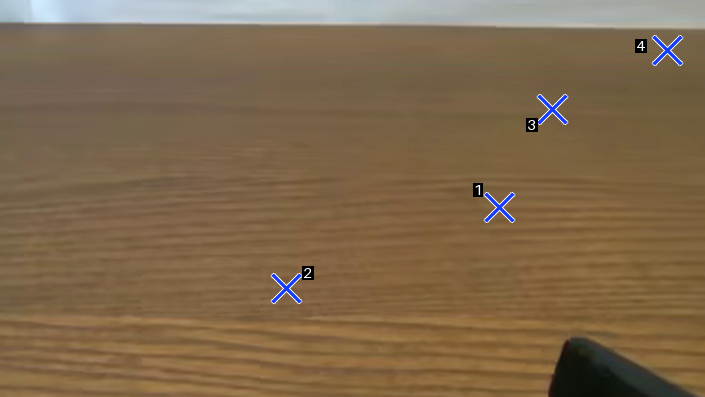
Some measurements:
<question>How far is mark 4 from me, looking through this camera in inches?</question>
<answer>24.5</answer>
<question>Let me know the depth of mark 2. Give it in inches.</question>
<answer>13.0</answer>
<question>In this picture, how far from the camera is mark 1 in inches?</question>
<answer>16.0</answer>
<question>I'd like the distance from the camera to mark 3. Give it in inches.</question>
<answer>20.2</answer>
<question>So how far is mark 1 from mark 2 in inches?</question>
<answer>6.1</answer>
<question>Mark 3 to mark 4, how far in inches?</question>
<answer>7.4</answer>
